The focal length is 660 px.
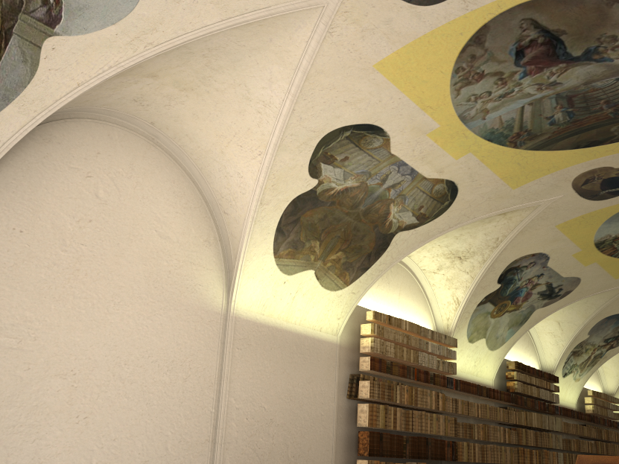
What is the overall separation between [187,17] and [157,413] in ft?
18.5

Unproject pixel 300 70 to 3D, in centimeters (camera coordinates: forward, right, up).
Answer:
(938, -12, 227)

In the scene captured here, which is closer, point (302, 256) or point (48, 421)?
point (48, 421)

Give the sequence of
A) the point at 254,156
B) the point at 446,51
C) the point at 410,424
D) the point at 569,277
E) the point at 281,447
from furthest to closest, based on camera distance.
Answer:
the point at 569,277 → the point at 410,424 → the point at 281,447 → the point at 254,156 → the point at 446,51

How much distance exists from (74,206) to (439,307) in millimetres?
10508

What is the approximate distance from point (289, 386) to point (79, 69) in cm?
673

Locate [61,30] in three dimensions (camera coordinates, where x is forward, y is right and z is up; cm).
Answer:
(774, -284, 231)

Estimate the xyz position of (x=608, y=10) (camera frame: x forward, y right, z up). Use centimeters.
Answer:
(852, 387, 286)

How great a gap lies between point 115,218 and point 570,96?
7.38m

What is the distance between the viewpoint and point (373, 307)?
49.3 feet

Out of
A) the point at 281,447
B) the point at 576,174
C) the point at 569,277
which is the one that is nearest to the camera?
the point at 281,447

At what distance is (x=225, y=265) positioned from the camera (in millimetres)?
11518

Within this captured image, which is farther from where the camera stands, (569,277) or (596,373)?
(596,373)

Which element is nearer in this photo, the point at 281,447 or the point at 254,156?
the point at 254,156

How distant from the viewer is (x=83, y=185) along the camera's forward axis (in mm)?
9560

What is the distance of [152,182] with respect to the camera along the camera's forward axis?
10.6 metres

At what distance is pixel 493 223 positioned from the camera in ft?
49.0

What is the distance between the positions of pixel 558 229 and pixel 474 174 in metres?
4.07

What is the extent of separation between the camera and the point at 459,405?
53.3 feet

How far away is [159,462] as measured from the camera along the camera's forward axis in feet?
32.0

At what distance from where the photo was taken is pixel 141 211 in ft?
33.7

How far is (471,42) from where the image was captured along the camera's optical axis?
934cm

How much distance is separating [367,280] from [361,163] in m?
3.23
